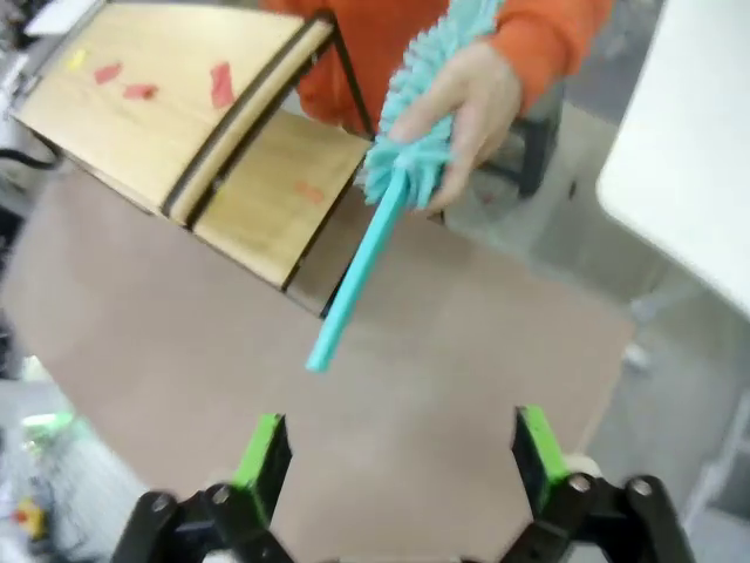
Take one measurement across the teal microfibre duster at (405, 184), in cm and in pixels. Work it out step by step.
Physical span ≈ 4.7 cm
Edges: (366, 172), (431, 193)
Span in pixels = √((431 - 366)² + (193 - 172)²) = 68 px
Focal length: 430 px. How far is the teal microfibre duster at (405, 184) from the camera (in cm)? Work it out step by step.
Depth = focal length · physical span / span in pixels = 430 · 4.7 / 68 = 29.7 cm
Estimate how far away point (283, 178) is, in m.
0.493
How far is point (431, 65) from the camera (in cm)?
28.7
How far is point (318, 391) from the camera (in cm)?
59.2
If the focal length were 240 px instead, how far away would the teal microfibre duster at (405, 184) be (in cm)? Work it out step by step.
Depth = focal length · physical span / span in pixels = 240 · 4.7 / 68 = 16.6 cm
